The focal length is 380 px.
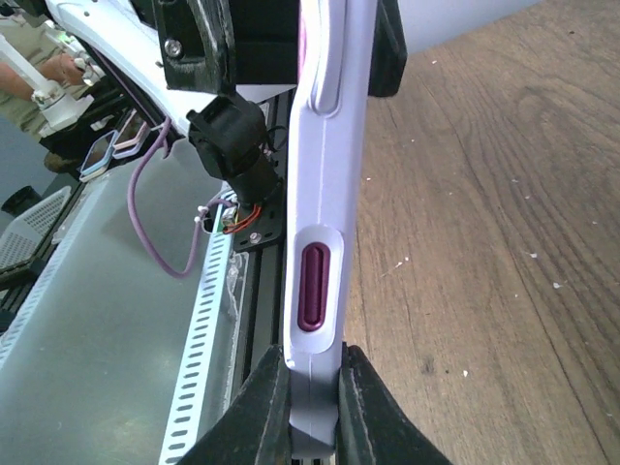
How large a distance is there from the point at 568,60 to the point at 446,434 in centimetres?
46.6

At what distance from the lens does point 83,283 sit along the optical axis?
602 millimetres

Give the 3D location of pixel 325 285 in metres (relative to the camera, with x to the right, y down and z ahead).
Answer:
(0.003, 0.009, 0.068)

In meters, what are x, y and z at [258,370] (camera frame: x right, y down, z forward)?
(-0.010, 0.029, 0.079)

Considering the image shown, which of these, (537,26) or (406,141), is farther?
(537,26)

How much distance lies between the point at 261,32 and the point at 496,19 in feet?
2.150

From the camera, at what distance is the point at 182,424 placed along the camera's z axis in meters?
0.357

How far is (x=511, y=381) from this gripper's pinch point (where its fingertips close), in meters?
0.239

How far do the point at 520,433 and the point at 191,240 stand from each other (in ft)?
1.479

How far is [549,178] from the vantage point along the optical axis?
0.366 m

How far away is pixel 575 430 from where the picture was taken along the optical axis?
23.8cm

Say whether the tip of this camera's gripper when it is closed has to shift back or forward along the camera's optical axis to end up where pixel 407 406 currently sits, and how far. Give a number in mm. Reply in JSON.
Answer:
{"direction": "forward", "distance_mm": 193}

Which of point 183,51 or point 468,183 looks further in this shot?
point 468,183

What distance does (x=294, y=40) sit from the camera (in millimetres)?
176

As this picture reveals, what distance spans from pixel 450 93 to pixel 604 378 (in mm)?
397

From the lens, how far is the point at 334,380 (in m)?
0.076

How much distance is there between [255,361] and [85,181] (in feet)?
2.478

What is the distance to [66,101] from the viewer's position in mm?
1256

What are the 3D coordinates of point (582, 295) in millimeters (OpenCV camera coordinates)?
(210, 49, 286)

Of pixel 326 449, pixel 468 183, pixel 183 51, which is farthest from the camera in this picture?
pixel 468 183

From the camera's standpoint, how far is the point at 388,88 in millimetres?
126

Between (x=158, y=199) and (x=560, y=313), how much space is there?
619 millimetres

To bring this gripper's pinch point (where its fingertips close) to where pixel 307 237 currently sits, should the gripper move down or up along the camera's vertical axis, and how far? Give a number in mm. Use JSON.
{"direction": "up", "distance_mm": 34}

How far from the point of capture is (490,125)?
1.466 ft

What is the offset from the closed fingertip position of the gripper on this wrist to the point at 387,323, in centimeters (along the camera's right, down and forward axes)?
(6.9, 4.7, 24.5)

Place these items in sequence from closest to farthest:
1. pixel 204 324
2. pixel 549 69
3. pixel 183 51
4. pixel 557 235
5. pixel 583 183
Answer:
pixel 183 51 → pixel 557 235 → pixel 583 183 → pixel 204 324 → pixel 549 69

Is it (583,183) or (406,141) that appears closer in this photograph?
(583,183)
